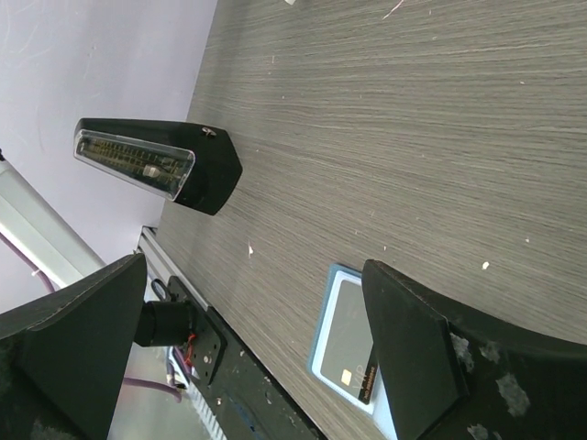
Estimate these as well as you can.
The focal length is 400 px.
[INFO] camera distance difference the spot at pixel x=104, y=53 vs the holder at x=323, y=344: 29.8 cm
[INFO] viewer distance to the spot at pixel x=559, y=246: 23.8 cm
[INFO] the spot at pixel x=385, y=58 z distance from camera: 36.1 cm
